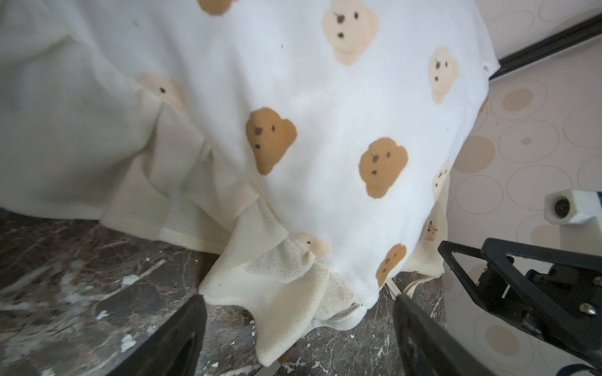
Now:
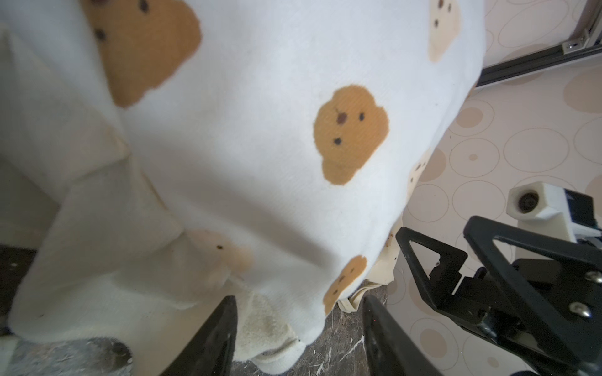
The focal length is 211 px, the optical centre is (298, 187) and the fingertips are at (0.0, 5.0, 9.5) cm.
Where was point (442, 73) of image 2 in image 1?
[448, 107]
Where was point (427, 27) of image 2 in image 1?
[429, 83]
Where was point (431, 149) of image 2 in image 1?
[451, 159]
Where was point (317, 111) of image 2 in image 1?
[360, 158]
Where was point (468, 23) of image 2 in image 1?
[466, 66]
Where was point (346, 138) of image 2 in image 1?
[379, 170]
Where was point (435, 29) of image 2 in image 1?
[436, 83]
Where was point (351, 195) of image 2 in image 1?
[387, 203]
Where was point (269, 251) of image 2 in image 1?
[338, 242]
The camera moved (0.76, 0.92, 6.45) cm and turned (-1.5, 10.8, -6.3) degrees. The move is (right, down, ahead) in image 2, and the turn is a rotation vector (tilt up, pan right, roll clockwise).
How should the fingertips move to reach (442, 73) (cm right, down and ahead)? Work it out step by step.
Same point in image 1: (448, 107)
Lens distortion: small
Corrected for the turn = (448, 107) rotated by (1.5, -10.8, 6.3) degrees = (403, 123)
Disparity in y = 123 - 73 = 50 px
Pixels from centre = 123 - 187 = -64 px
Depth = (focal length × move down - pixels from centre × move ahead) / disparity = (211 × 0.92 - (-64) × 6.45) / 50 = (194.12 - (-412.8)) / 50 = 606.92 / 50 = 12.1 cm
Right of the camera ≈ 8.3 cm
Down from the camera ≈ -6.1 cm
Offset = (right, down, depth) - fingertips = (8.3, -6.1, 12.1) - (0.0, 5.0, 9.5) = (8.3, -11.1, 2.6) cm
Is that point where the fingertips would close? no
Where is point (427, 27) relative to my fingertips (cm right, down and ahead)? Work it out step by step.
Same point in image 1: (429, 83)
Lens distortion: small
Corrected for the turn = (429, 83) rotated by (1.5, -10.8, 6.3) degrees = (390, 98)
Disparity in y = 98 - 27 = 71 px
Pixels from centre = 98 - 187 = -89 px
Depth = (focal length × move down - pixels from centre × move ahead) / disparity = (211 × 0.92 - (-89) × 6.45) / 71 = (194.12 - (-574.05)) / 71 = 768.17 / 71 = 10.8 cm
Right of the camera ≈ 6.6 cm
Down from the camera ≈ -7.7 cm
Offset = (right, down, depth) - fingertips = (6.6, -7.7, 10.8) - (0.0, 5.0, 9.5) = (6.6, -12.7, 1.3) cm
Is that point where the fingertips would close? no
